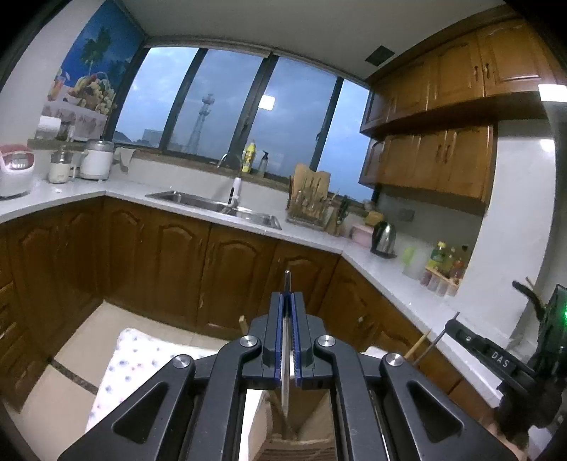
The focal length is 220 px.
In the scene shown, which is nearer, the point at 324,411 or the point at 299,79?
the point at 324,411

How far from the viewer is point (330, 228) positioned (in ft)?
5.092

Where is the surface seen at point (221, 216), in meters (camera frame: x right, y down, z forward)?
(-0.332, -0.139, 1.088)

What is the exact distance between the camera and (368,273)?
2.824 ft

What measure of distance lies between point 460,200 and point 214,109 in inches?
72.33

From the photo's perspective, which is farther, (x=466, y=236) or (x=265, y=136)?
(x=265, y=136)

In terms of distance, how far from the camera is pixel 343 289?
1062mm

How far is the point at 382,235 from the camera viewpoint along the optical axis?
1.314 metres

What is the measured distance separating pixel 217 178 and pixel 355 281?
116.1cm

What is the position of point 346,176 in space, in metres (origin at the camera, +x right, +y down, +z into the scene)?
(0.522, -0.584, 1.802)

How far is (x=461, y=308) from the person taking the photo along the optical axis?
653 mm

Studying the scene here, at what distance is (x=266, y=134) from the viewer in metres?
1.627

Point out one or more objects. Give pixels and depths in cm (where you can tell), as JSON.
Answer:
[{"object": "white dotted cloth", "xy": [130, 361], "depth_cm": 25.1}, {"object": "thin metal utensil", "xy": [286, 358]}, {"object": "white counter", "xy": [383, 279], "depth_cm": 81.1}, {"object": "open cardboard box", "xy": [301, 422], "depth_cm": 18.9}]

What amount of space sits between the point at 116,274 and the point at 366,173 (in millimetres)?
1915

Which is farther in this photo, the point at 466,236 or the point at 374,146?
the point at 374,146

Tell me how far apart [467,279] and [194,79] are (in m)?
2.308

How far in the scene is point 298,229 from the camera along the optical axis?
135.8cm

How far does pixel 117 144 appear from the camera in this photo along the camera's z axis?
1338 millimetres
